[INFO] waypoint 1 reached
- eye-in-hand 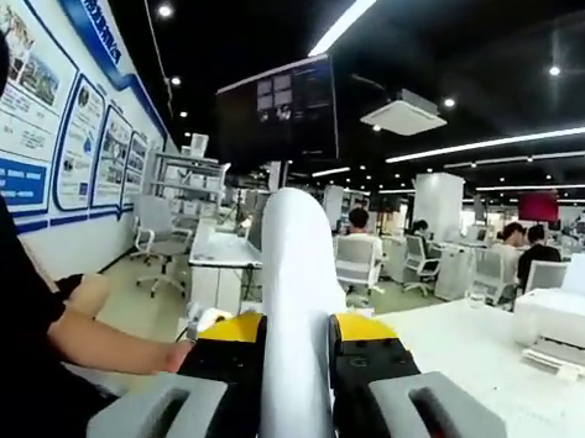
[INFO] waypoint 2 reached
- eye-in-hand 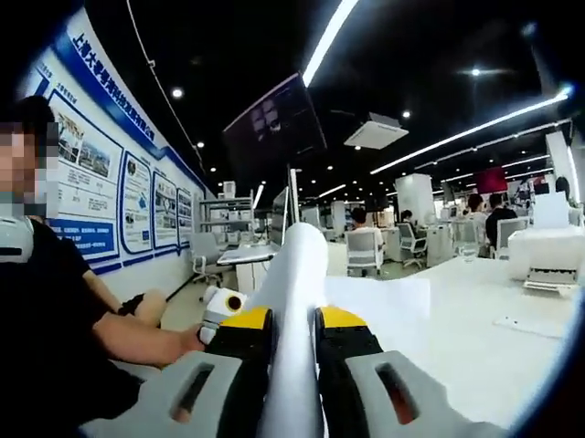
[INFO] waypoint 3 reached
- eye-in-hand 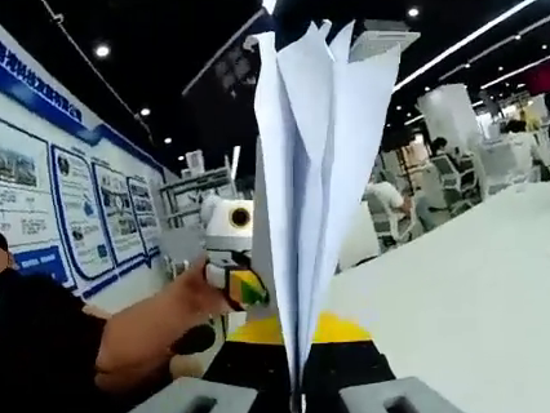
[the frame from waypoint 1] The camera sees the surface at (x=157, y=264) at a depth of 334 cm.
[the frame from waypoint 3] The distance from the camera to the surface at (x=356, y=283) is 60 cm.
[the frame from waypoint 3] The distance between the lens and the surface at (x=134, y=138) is 403 cm.
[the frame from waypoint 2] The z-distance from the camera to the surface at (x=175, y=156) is 289 cm.
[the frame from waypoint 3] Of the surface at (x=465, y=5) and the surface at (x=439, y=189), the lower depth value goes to the surface at (x=465, y=5).
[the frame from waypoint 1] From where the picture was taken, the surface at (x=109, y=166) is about 239 cm away.
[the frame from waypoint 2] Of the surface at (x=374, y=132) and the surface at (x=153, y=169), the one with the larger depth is the surface at (x=374, y=132).
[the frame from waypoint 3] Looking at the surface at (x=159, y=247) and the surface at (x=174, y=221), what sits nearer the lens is the surface at (x=159, y=247).
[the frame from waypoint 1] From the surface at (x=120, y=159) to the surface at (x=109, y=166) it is 40 cm.
